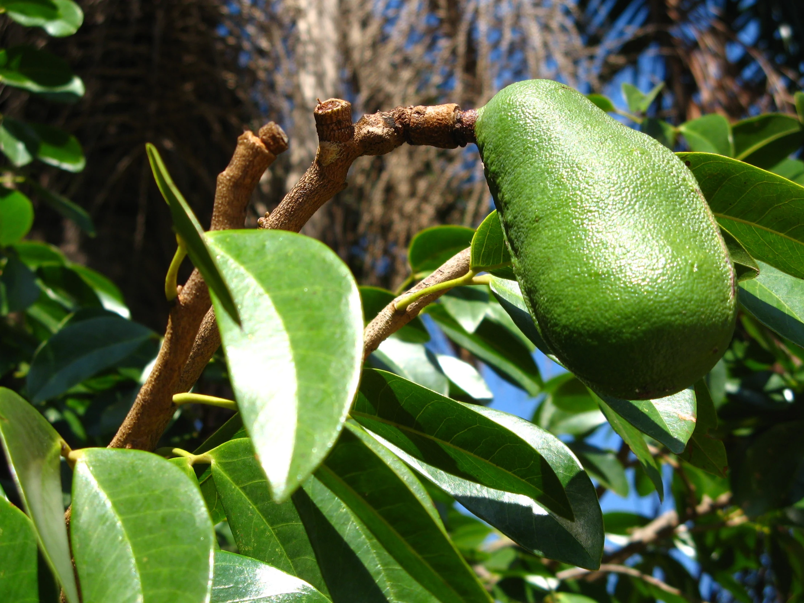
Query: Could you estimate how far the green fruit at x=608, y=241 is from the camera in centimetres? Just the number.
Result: 24.7
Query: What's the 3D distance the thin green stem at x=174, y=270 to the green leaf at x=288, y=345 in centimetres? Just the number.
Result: 8.4
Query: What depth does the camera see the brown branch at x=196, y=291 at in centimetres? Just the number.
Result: 29.9
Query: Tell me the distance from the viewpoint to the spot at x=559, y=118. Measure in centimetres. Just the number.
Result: 27.5
